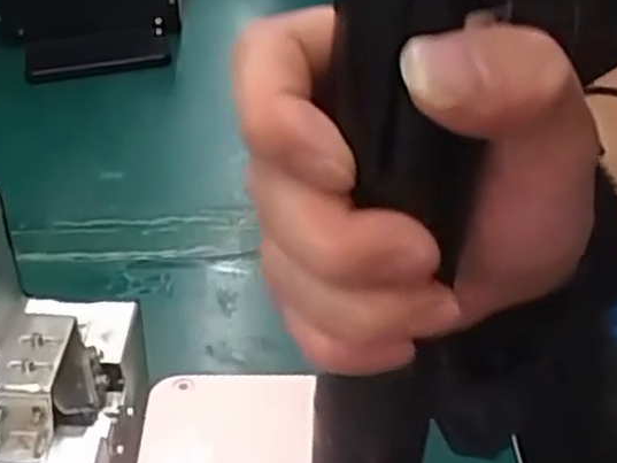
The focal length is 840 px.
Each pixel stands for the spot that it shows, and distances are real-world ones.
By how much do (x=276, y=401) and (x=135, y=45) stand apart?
1.650ft

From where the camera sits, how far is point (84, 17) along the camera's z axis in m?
0.788

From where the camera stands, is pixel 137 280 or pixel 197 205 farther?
pixel 197 205

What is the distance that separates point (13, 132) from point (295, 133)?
2.348 feet

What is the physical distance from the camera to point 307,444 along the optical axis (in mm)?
407

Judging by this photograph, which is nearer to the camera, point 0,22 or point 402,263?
point 402,263

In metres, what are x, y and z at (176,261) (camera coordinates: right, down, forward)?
(-0.086, 0.019, 0.547)

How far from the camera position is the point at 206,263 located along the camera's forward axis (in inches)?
21.45

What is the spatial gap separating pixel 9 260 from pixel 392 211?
244mm

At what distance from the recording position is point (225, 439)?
1.321 feet

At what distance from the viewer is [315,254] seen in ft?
0.654

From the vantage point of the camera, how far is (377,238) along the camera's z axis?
0.647 ft

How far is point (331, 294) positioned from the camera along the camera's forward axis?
0.205m

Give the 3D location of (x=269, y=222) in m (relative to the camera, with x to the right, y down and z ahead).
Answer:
(-0.010, -0.002, 0.206)

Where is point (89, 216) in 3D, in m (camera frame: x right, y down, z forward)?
(-0.153, -0.010, 0.584)

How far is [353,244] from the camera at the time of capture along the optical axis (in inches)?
7.75

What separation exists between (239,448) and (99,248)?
8.14 inches

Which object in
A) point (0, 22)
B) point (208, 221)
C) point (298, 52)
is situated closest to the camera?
point (298, 52)

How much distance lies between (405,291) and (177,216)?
39.8 cm

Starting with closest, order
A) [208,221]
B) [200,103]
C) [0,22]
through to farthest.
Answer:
[208,221], [0,22], [200,103]

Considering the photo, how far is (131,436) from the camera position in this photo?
366 millimetres

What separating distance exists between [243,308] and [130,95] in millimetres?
417
